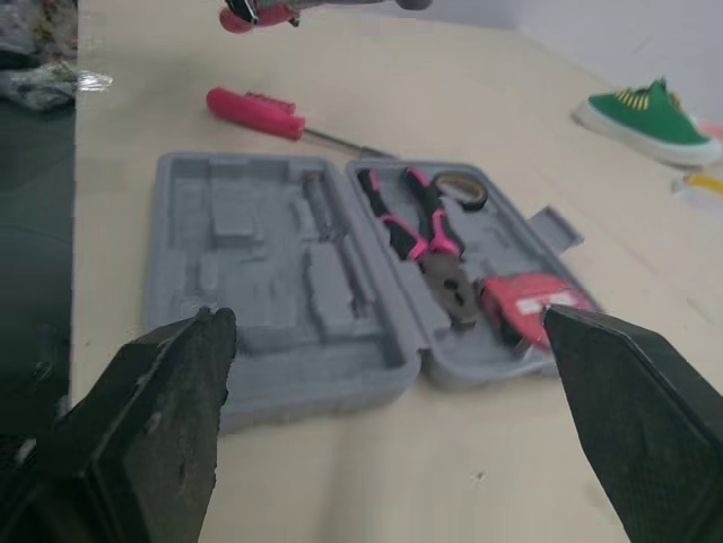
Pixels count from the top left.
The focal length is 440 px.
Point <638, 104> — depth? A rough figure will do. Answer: 56 cm
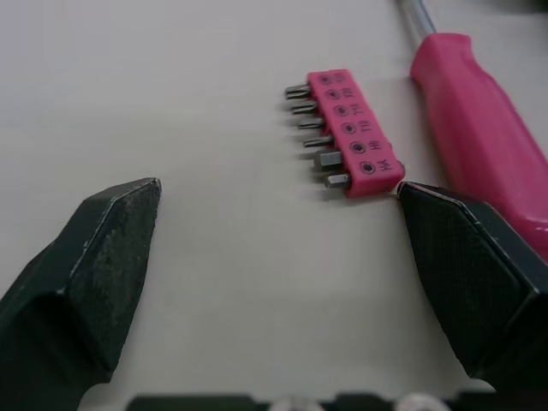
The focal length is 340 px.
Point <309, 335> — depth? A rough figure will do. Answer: 8 cm
